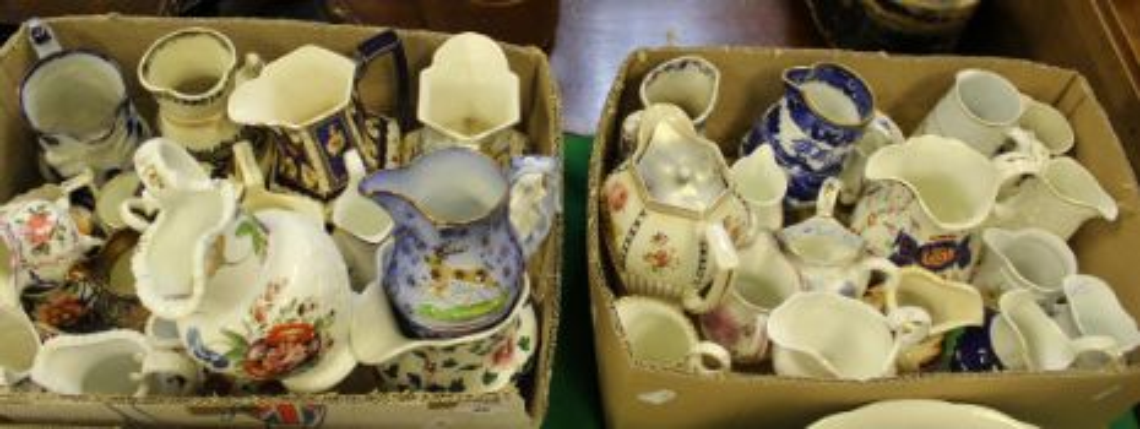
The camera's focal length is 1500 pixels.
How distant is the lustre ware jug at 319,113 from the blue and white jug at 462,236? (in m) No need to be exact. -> about 0.3 metres
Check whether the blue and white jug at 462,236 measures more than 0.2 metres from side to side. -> no
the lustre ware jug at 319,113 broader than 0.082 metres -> yes
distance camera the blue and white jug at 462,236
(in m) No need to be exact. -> about 1.1 metres
